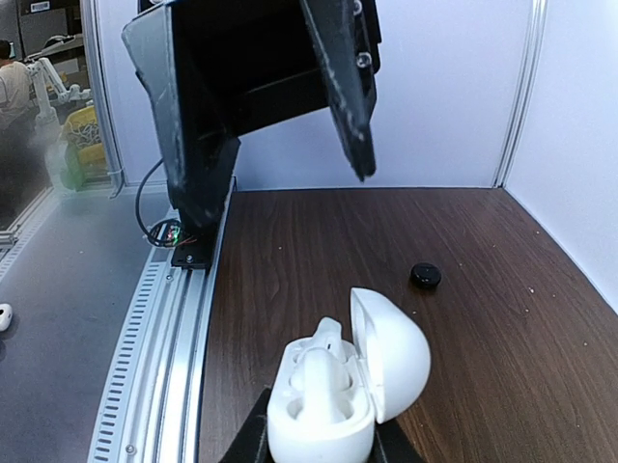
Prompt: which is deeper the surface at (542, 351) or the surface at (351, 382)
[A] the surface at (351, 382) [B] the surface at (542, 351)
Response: B

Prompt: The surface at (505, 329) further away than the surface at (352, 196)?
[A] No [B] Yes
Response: A

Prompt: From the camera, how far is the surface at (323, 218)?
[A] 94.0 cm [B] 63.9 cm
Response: B

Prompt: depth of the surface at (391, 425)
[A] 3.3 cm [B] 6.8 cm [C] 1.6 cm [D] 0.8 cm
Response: B

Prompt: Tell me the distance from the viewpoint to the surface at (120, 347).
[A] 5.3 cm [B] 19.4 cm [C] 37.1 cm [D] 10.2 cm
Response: C

